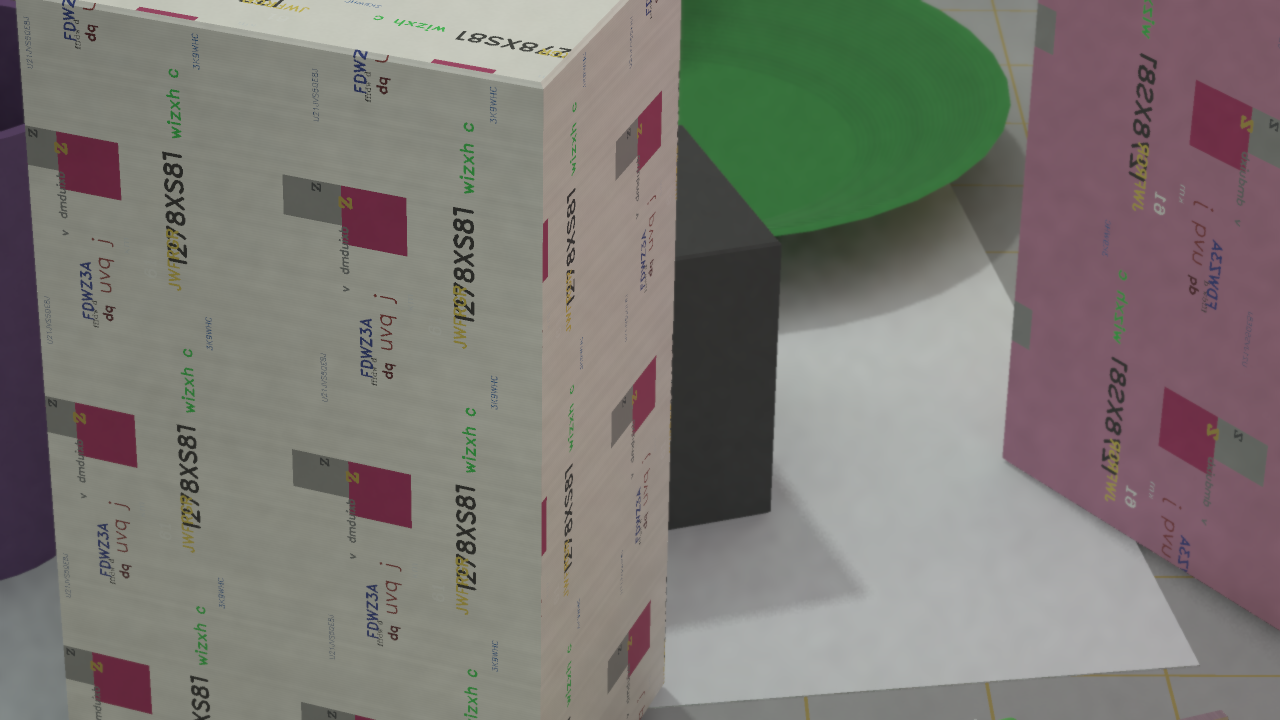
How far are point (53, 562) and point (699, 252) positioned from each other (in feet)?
0.490

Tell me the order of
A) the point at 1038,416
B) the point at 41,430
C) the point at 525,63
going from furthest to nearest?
1. the point at 1038,416
2. the point at 41,430
3. the point at 525,63

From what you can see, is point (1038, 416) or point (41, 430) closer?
point (41, 430)

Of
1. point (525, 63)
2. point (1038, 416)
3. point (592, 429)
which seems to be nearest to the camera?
point (525, 63)

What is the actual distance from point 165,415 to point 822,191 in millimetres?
290

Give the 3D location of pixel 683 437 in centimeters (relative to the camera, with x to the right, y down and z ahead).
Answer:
(0.9, 1.6, 75.1)

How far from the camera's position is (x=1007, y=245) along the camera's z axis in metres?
0.880

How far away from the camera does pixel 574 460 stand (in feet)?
2.070

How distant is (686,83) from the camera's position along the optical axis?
0.948m

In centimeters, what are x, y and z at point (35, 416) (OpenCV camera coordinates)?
(-12.2, 1.1, 72.4)

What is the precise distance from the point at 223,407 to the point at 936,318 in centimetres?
25.6

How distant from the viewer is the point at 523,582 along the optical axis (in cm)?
62.8

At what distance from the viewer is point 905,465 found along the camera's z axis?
0.787m

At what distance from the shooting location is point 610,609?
2.191 ft

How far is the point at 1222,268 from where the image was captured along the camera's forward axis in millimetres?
714

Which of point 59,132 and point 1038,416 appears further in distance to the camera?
point 1038,416

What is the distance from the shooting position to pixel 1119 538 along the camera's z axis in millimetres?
762

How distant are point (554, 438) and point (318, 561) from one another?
2.12 inches

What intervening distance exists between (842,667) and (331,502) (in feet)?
0.431

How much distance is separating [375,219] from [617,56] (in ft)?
0.164

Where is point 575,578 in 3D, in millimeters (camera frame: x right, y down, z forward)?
(-12, 39, 644)

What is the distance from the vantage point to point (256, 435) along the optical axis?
63.4 centimetres
